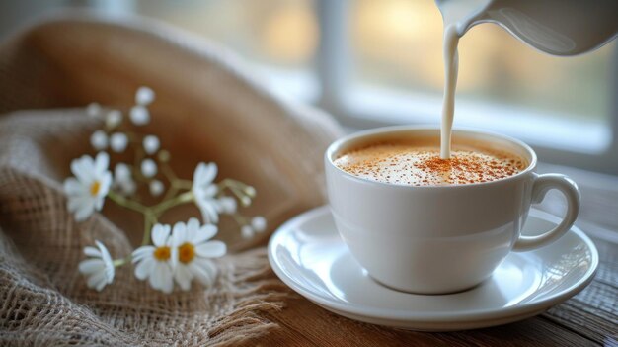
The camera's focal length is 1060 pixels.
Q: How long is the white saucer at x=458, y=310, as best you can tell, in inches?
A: Around 5.8in, longest side.
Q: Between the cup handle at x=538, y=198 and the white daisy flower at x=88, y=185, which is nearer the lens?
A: The cup handle sits closer.
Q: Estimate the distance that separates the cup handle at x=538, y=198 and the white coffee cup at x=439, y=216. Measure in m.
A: Roughly 0.055m in a straight line.
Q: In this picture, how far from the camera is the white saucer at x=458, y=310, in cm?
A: Estimated at 47.3cm.
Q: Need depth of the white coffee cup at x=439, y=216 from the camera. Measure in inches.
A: Roughly 18.3in from the viewpoint.
